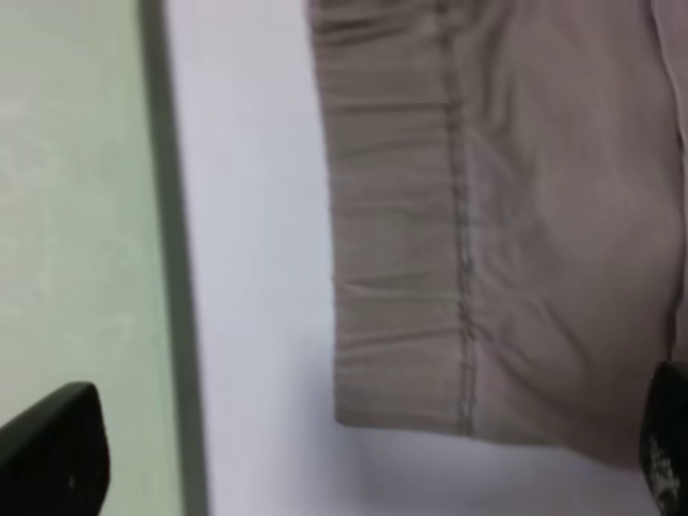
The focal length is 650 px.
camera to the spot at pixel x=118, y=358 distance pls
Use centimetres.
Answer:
Depth: 21.9 centimetres.
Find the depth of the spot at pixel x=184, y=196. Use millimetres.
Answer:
About 223 millimetres from the camera.
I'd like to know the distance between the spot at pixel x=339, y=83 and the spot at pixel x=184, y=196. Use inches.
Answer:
My estimate is 2.7 inches.
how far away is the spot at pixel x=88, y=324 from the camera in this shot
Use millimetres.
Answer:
I'd estimate 218 millimetres.
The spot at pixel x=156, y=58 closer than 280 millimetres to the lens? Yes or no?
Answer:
yes
